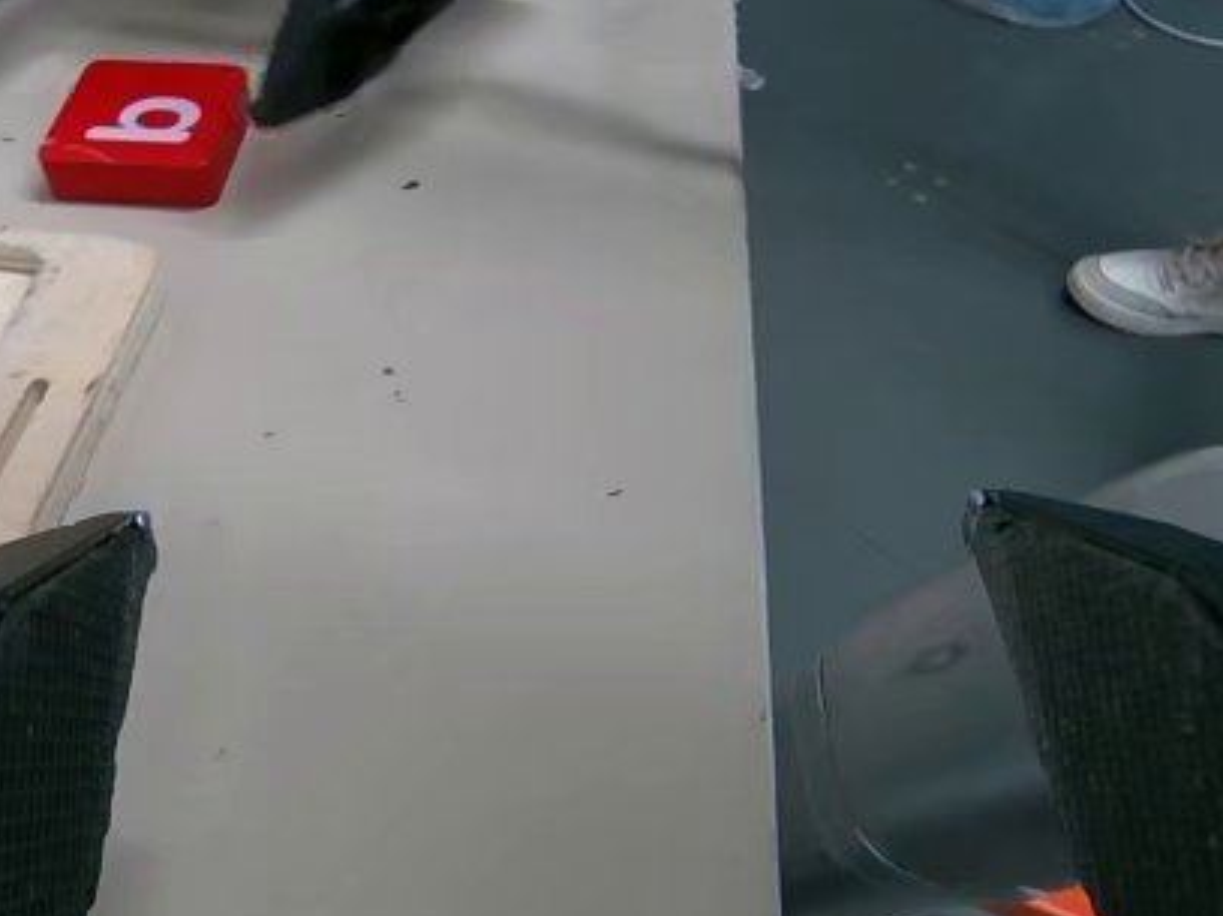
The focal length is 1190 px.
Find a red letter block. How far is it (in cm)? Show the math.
Location: (148, 130)
Endpoints: (50, 130), (242, 136)
Apparent span = √((242 − 50)² + (136 − 130)²) = 192 px
Physical span ≈ 3.2 cm
Distance from the camera = focal length × physical span ÷ apparent span = 1190 × 3.2 ÷ 192 = 19.8 cm
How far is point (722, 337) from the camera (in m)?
0.181
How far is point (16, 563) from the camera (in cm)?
8.5
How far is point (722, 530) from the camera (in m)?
0.157
